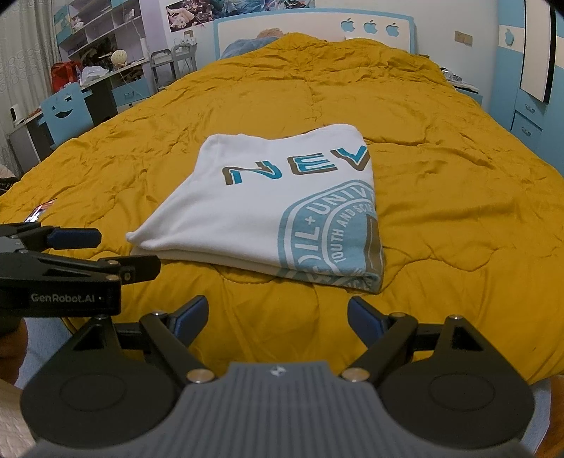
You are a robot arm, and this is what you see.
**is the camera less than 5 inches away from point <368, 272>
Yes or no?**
No

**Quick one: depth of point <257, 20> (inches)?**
Approx. 56 inches

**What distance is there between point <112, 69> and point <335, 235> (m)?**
Approx. 2.39 meters

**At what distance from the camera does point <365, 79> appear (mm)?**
Approx. 877 millimeters

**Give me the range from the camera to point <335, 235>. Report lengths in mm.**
Approx. 227 millimeters

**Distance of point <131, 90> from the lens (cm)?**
Approx. 157 centimeters

